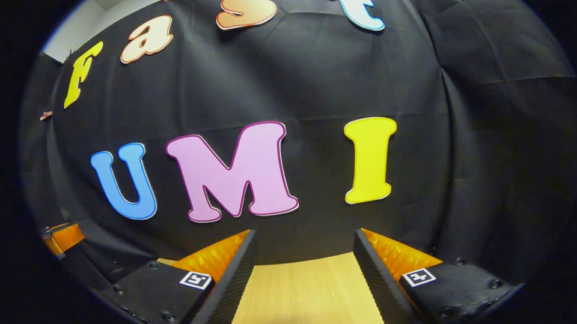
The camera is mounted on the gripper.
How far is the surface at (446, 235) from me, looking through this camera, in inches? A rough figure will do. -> 23 inches
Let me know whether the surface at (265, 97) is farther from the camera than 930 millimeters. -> No
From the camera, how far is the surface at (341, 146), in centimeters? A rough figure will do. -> 53 centimeters
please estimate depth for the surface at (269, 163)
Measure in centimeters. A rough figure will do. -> 52 centimeters
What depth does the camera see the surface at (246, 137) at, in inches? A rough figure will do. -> 20 inches
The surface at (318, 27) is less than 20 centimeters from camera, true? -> No
